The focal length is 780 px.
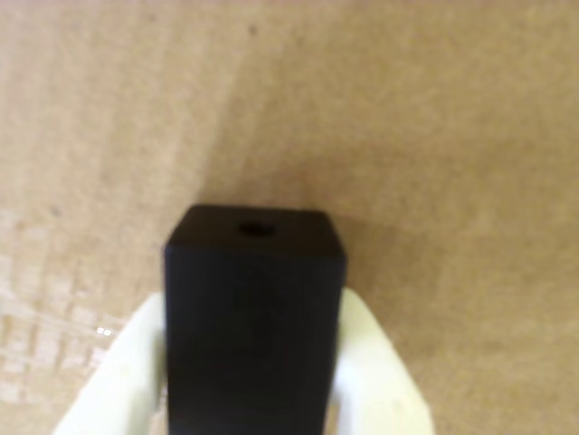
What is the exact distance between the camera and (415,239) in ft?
0.355

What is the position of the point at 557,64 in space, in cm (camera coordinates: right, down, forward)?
(3.3, -1.8, 9.7)

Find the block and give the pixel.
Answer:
(255, 318)

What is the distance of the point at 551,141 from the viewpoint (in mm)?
101

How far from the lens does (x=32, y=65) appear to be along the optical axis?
4.01 inches

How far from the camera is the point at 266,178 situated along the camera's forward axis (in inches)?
4.17

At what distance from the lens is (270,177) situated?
4.16 inches

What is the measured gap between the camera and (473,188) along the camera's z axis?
10.4cm

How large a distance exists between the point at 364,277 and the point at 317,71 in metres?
0.031

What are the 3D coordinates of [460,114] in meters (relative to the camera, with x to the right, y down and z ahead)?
(0.022, -0.012, 0.101)

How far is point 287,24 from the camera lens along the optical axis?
98 millimetres

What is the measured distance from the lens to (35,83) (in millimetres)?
103

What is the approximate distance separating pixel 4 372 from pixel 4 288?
0.016 meters

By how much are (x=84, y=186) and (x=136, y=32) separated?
0.023 m

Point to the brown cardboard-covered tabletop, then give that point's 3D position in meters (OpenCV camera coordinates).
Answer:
(434, 118), at (0.019, -0.011, 0.101)
